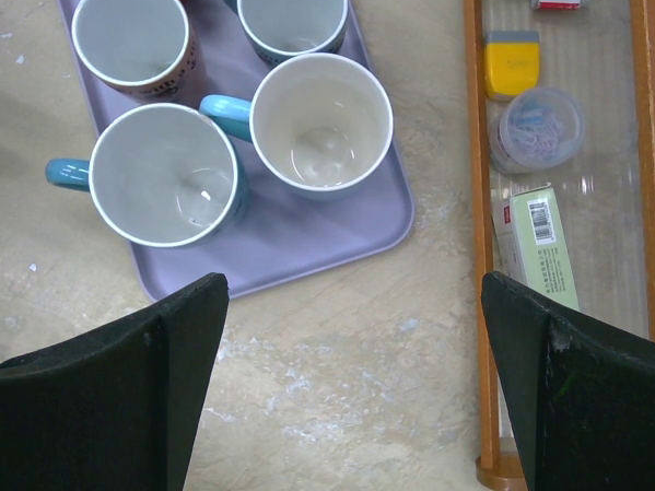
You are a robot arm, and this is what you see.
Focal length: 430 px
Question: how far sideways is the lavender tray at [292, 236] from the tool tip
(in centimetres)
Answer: 5.1 cm to the left, more or less.

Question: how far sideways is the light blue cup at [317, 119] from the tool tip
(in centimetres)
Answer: 2.9 cm to the left, more or less.

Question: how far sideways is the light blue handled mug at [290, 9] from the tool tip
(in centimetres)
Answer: 4.7 cm to the left, more or less.

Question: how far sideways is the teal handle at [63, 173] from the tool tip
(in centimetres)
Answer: 17.0 cm to the left, more or less.

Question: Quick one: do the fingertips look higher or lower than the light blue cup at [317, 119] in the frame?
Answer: The fingertips are lower in the frame.

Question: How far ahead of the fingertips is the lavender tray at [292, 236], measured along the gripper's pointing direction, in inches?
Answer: 5.3 in in the pointing direction.

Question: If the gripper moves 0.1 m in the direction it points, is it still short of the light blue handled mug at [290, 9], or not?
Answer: yes

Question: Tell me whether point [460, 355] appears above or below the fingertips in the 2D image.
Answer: Point [460, 355] appears below the fingertips in the 2D image.

